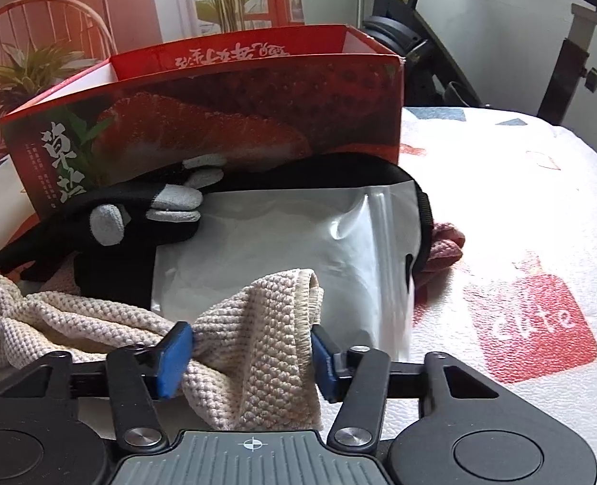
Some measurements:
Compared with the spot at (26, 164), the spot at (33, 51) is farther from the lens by 12.2 inches.
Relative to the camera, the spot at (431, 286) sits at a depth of 8.8 inches.
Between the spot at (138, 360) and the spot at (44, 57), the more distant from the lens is the spot at (44, 57).
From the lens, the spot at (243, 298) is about 5.7 inches away.
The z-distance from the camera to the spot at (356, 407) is 2.7 inches.
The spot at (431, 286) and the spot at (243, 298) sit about 5.4 inches from each other.
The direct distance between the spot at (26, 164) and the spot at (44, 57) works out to 22.9 inches.
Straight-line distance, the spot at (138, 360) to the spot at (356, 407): 2.4 inches.
